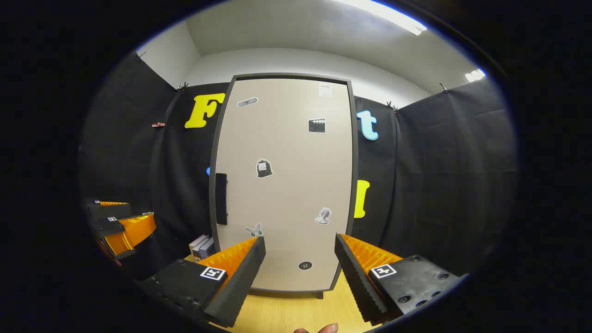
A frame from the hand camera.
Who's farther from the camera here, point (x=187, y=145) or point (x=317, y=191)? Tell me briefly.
Point (x=187, y=145).
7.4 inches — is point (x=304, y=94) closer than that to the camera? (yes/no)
no
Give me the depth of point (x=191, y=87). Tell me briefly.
Close to 27.3 inches.
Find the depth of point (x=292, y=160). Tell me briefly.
Roughly 12.6 inches.
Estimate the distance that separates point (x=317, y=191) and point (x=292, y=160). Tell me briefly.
3.8 inches or so.
